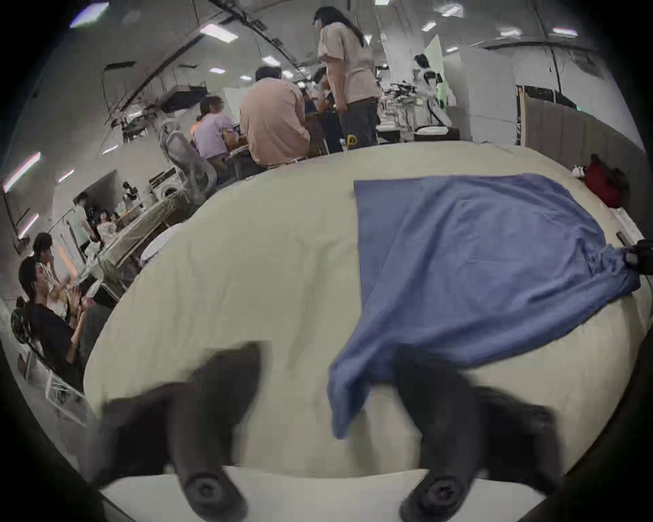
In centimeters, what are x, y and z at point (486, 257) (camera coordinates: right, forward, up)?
(21.1, 20.1, 0.5)

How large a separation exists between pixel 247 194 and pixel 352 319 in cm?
68.5

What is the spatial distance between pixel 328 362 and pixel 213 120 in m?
1.80

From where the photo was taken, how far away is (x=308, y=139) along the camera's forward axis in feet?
3.87

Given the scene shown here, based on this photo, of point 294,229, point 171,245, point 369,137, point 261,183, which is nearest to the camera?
point 294,229

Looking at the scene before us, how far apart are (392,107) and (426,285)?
13.584 feet

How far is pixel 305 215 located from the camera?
406 mm

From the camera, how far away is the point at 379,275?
224mm

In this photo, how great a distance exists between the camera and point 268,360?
17.8 cm

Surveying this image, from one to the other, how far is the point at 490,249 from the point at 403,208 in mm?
163

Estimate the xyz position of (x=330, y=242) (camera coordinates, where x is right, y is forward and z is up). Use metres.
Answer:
(0.005, 0.309, 0.030)

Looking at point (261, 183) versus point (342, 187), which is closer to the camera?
point (342, 187)

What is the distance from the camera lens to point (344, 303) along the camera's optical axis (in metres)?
0.21

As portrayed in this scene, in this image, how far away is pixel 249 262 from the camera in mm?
326

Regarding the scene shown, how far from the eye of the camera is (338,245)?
298 millimetres

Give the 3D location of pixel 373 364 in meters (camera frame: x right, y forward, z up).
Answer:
(0.038, 0.141, -0.083)

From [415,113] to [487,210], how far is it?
376.1 cm

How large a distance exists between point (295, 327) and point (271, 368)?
2.07 inches

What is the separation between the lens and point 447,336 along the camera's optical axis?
141 mm

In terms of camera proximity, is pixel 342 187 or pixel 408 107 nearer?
pixel 342 187

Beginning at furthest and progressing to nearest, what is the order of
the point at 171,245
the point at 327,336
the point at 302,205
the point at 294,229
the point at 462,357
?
the point at 171,245 → the point at 302,205 → the point at 294,229 → the point at 327,336 → the point at 462,357

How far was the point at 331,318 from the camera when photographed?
20.3 centimetres

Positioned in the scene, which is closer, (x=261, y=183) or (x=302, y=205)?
(x=302, y=205)
